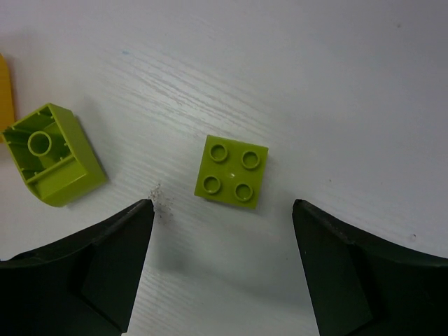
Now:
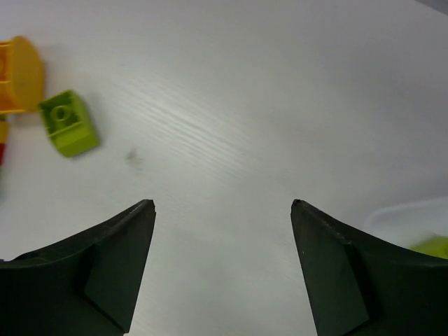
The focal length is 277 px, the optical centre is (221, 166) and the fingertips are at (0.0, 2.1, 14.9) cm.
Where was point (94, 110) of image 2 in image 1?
[93, 128]
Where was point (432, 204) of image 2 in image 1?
out of view
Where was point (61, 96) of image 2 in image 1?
[38, 114]
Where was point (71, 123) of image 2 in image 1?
[59, 158]
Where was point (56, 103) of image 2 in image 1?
[32, 127]
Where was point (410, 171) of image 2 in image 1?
out of view
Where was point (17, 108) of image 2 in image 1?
out of view
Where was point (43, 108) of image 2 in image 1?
[12, 139]
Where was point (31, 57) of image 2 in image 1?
out of view
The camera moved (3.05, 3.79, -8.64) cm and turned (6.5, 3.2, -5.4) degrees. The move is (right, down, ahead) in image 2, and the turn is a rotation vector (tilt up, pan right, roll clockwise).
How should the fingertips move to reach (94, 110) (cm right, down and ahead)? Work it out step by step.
In image 1: (93, 128)
Lens distortion: small
With the camera's turn undone = (93, 128) rotated by (-6.5, -3.2, 5.4) degrees = (78, 146)
Parallax in y = 146 - 110 = 36 px
Pixels from centre = 146 - 166 = -20 px
Depth = (focal length * move down - pixels from centre * move ahead) / parallax = (277 * 3.79 - (-20) * (-8.64)) / 36 = (1049.83 - 172.8) / 36 = 877.03 / 36 = 24.4 cm
Right of the camera = (x - centre x) * depth / focal length = (94 - 221) * 24.4 / 277 = -11.2 cm
Down from the camera = (y - centre y) * depth / focal length = (110 - 166) * 24.4 / 277 = -4.9 cm
Offset = (right, down, depth) - fingertips = (-11.2, -4.9, 24.4) - (0.0, 2.1, 14.9) = (-11.2, -7.0, 9.5) cm
Between the fingers? no
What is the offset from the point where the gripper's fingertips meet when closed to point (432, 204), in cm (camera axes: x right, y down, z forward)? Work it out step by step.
In image 1: out of view, so can't triangulate
Depth by eye ≈ 22.5 cm
Right of the camera ≈ 17.5 cm
Down from the camera ≈ 3.1 cm
Offset = (right, down, depth) - fingertips = (17.5, 3.1, 22.5) - (0.0, 2.1, 14.9) = (17.5, 1.0, 7.6) cm
Between the fingers? no
